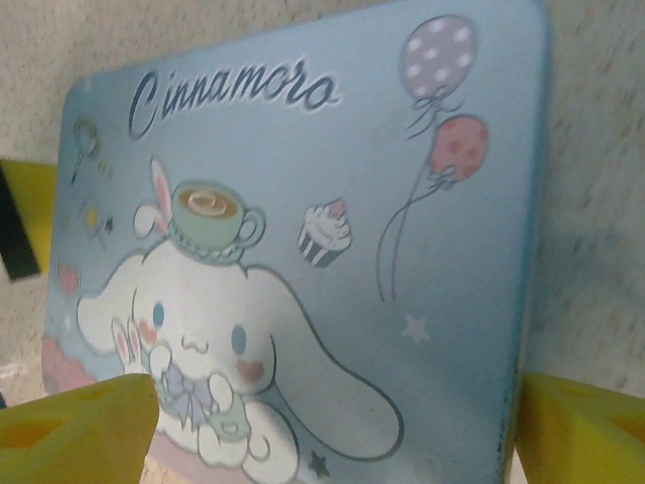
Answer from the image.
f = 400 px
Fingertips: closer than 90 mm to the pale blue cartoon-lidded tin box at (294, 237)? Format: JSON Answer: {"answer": true}
